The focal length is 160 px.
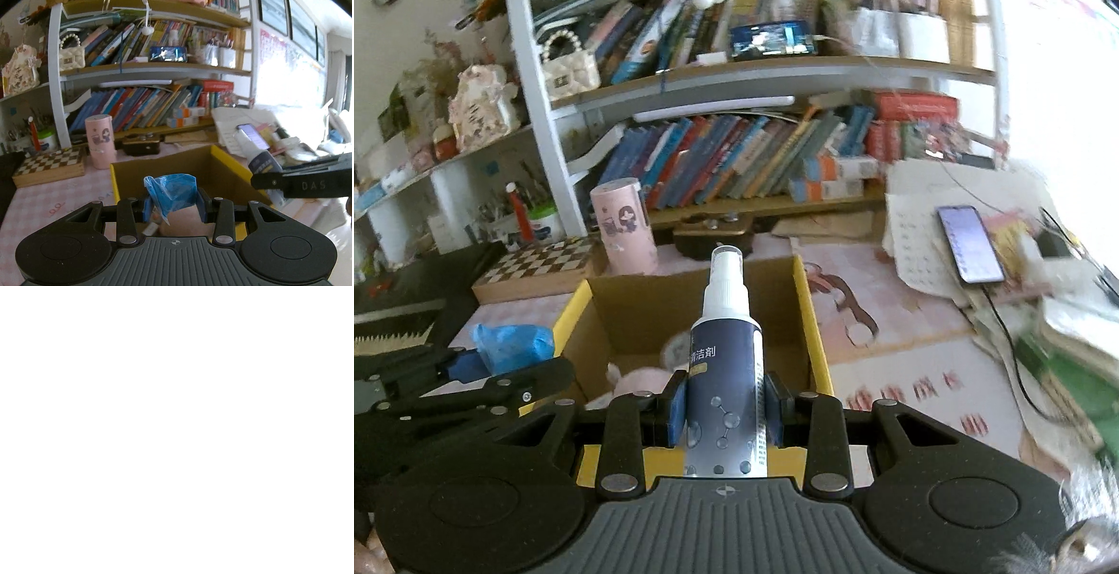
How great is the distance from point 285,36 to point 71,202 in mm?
2057

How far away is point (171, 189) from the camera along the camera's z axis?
0.12 m

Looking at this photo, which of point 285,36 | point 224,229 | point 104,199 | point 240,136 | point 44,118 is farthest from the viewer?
point 285,36

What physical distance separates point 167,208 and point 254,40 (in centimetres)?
94.1

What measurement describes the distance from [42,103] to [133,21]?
0.59 meters

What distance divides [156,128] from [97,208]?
2.155 feet

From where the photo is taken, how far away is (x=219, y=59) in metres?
0.65

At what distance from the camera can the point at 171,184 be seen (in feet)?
0.42

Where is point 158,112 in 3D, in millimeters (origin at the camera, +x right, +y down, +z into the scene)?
(-79, -176, 722)

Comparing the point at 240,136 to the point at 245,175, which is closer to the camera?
the point at 240,136

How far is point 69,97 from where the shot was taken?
658mm

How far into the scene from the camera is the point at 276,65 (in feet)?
3.92

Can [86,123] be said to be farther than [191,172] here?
Yes

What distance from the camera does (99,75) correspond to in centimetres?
57.6

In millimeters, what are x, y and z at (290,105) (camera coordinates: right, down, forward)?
(1284, -522, 1482)

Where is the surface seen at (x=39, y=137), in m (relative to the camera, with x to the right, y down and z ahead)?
(-0.563, -0.056, 0.496)

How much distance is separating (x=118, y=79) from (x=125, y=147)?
1.111 ft

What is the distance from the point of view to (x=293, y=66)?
1.32 metres

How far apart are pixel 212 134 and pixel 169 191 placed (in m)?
0.64

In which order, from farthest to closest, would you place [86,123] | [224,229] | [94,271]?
[86,123] > [224,229] > [94,271]

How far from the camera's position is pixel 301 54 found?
130.9cm

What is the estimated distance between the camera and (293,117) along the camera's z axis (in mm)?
1460
